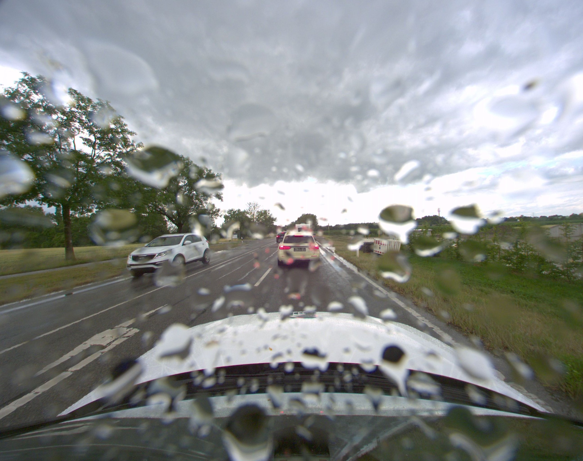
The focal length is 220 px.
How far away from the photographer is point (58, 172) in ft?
39.3

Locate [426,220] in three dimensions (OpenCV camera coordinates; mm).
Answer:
(7831, -525, 13065)

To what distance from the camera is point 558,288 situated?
19.0 ft

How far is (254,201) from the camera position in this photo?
7125 centimetres

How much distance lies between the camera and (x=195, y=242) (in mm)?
10085

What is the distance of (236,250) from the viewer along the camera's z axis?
64.7 feet

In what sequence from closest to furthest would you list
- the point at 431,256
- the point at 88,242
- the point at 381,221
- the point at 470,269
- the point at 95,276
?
the point at 470,269 < the point at 95,276 < the point at 431,256 < the point at 381,221 < the point at 88,242

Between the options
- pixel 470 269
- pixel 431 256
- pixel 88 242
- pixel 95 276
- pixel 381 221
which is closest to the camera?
pixel 470 269

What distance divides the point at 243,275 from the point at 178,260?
313 centimetres

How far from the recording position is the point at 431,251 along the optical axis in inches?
476

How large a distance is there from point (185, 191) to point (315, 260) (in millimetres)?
28128

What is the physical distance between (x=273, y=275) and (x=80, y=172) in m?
13.3

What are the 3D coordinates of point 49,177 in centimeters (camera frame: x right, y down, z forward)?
(-1344, -277, 1192)

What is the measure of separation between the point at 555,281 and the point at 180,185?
33426 mm

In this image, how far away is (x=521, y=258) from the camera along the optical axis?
732 centimetres

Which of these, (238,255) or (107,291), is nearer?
(107,291)

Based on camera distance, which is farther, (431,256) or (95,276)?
(431,256)

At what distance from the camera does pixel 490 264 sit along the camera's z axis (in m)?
8.64

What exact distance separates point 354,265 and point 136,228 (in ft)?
277

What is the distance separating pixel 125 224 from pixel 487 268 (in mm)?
86526

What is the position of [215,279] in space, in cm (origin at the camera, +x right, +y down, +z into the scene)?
(-263, 161, 715)

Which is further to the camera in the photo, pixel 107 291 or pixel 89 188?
pixel 89 188

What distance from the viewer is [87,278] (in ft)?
28.2
